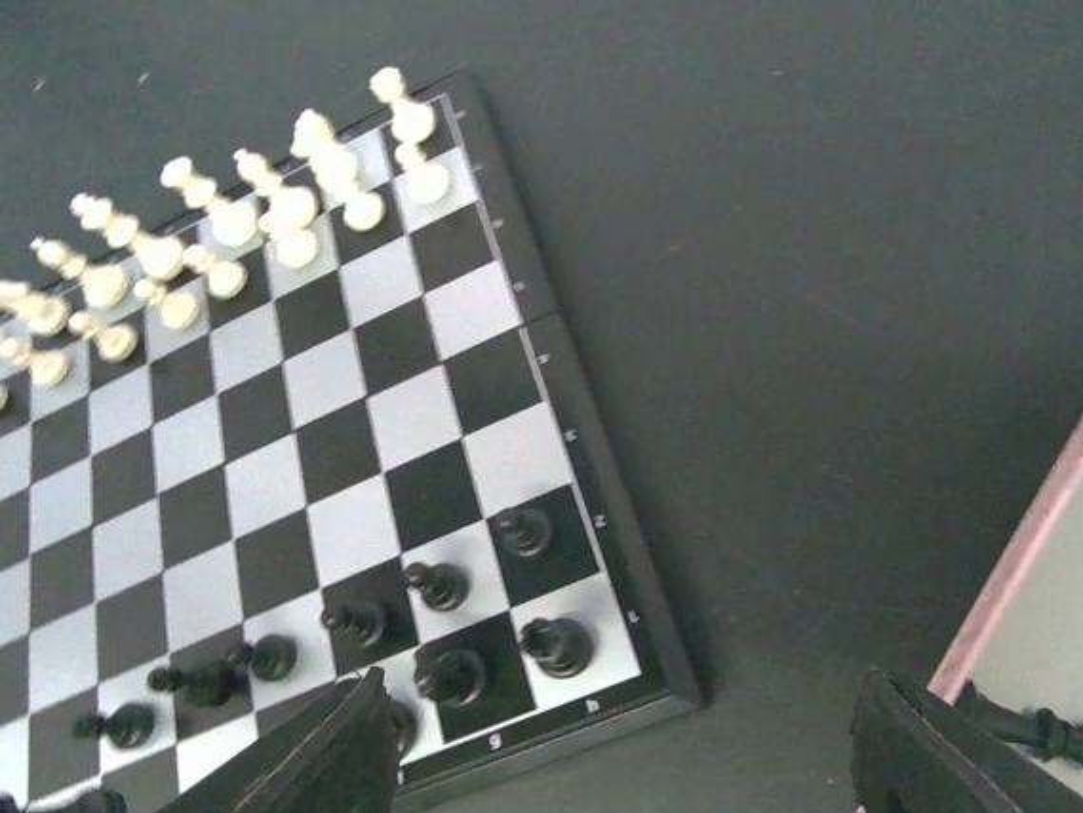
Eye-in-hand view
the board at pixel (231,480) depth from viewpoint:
11.0 inches
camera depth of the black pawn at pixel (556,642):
8.3 inches
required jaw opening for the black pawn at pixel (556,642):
0.8 inches
